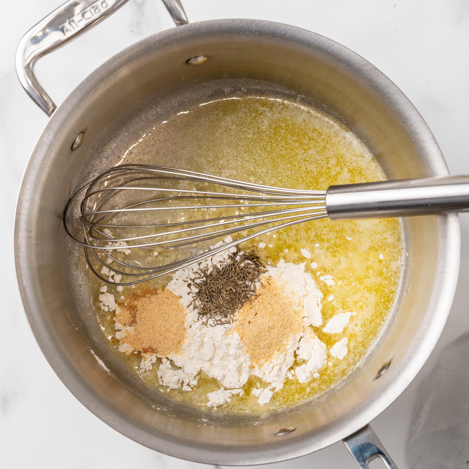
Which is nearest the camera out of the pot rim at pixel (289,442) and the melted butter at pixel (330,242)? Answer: the pot rim
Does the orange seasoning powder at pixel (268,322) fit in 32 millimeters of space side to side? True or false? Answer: false
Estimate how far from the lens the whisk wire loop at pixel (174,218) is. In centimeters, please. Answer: 37.6 centimeters
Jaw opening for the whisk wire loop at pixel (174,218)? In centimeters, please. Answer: 6.3 centimeters
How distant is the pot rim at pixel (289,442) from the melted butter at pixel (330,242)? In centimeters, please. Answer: 12.3 centimeters
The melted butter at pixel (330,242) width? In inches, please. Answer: 7.8 inches
